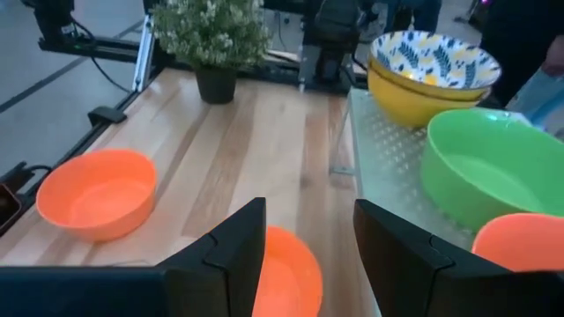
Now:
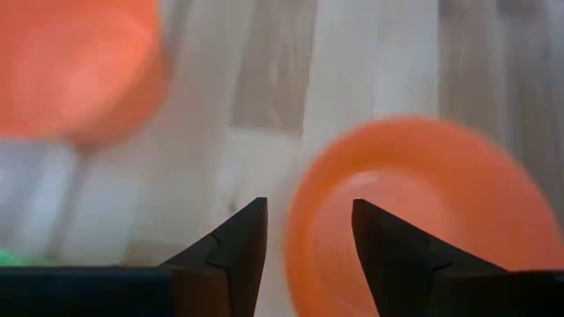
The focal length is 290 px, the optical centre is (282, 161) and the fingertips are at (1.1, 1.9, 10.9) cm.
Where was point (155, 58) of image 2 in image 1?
[148, 200]
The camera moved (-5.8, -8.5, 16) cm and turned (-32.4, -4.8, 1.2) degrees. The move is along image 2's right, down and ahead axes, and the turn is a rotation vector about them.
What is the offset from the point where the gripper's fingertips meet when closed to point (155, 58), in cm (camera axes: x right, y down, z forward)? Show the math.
Same point in image 1: (148, 200)
Lens distortion: small
Without the rotation = (148, 200) rotated by (32.4, 4.8, -1.2) degrees = (166, 32)
Shift in y = 32 - 58 = -26 px
Pixels from centre = 32 - 161 = -129 px
Depth = (focal length · move down - pixels from centre · move ahead) / shift = (290 · (-8.5) - (-129) · 16) / (-26) = (-2465 - (-2064)) / (-26) = -401 / (-26) = 15.4 cm
Right of the camera = (x - centre x) · depth / focal length = (155 - 282) · 15.4 / 290 = -6.7 cm
Down from the camera = (y - centre y) · depth / focal length = (58 - 161) · 15.4 / 290 = -5.5 cm
Offset = (right, down, depth) - fingertips = (-6.7, -5.5, 15.4) - (1.1, 1.9, 10.9) = (-7.8, -7.4, 4.5) cm
Between the fingers? no
